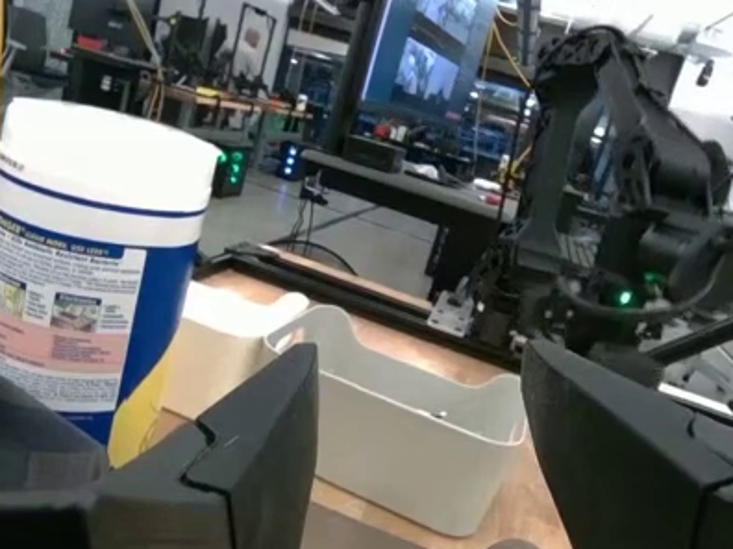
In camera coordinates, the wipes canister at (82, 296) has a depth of 0.30 meters.
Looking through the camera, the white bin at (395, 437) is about 0.40 meters away.
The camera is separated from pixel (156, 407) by 0.36 meters.
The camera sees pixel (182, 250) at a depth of 0.32 meters.
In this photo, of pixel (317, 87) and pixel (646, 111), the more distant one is pixel (317, 87).
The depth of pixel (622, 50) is 0.64 meters.
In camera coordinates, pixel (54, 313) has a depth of 0.30 meters.
